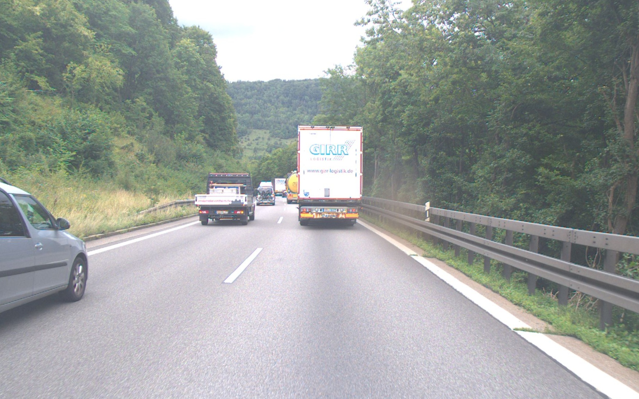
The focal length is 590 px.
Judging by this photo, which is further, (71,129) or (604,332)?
(71,129)

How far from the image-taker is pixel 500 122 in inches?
828

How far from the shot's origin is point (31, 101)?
54200 millimetres

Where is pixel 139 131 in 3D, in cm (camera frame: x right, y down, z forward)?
(-2202, -794, 7311)

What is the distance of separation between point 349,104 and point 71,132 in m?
31.0

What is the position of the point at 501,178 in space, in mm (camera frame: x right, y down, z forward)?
(6549, -725, 21234)

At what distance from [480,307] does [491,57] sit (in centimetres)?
1361

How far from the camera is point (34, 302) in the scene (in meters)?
6.70

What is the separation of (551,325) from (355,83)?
205ft

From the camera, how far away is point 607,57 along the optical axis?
52.1ft

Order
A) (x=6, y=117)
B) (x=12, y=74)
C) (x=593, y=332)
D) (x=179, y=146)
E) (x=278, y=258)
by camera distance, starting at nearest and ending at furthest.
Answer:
(x=593, y=332) → (x=278, y=258) → (x=6, y=117) → (x=12, y=74) → (x=179, y=146)

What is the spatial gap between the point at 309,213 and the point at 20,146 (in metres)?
34.5

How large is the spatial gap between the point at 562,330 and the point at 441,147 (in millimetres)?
32241

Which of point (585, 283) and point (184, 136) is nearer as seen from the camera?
point (585, 283)

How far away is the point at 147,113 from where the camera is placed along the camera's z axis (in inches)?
3031

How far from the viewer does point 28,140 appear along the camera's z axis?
48.2 metres

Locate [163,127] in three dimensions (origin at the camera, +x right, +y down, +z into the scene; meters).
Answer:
(-19.93, -8.74, 76.02)

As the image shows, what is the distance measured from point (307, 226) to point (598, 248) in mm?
17486

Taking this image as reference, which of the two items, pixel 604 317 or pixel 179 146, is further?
pixel 179 146

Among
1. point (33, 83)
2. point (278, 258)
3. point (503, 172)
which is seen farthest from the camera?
point (33, 83)

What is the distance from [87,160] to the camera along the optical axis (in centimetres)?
4976

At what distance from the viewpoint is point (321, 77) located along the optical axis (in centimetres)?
7102

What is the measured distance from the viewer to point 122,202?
2631 centimetres
